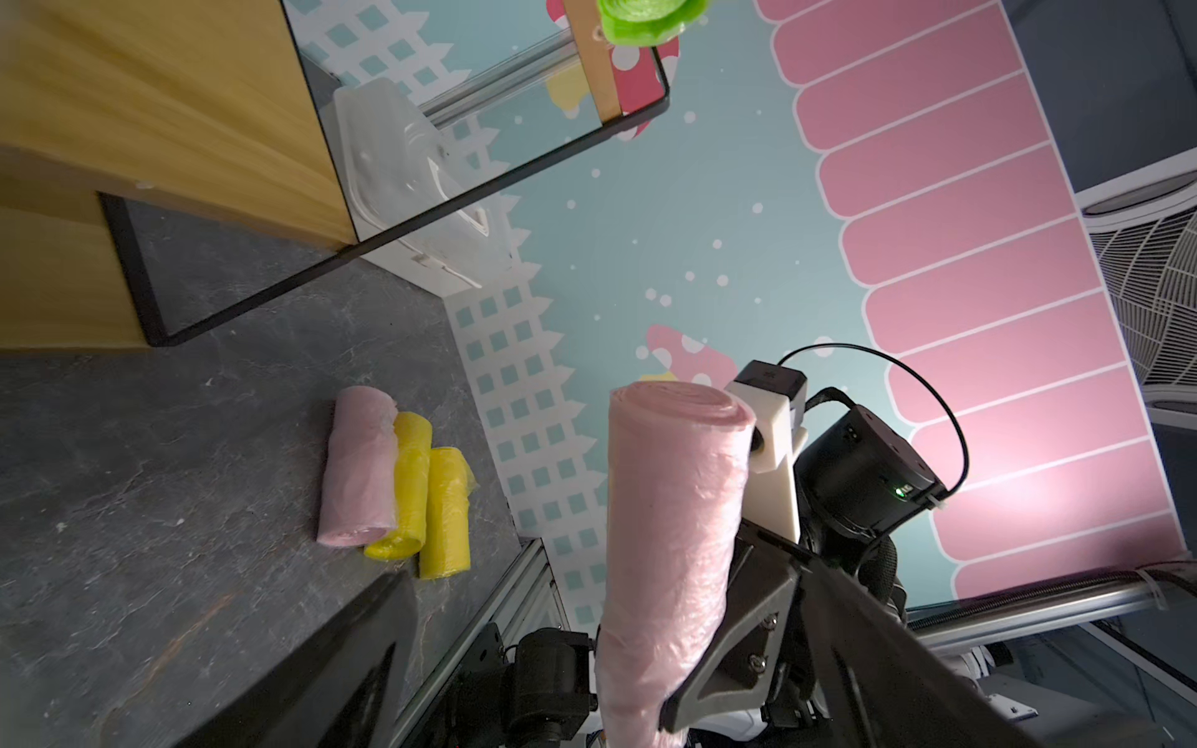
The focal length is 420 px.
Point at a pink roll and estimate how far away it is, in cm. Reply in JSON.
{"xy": [679, 437], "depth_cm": 13.6}
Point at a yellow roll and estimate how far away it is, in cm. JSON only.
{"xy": [401, 543], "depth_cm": 38.8}
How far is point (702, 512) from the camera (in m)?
0.141
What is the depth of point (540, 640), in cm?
41.2
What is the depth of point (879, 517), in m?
0.246
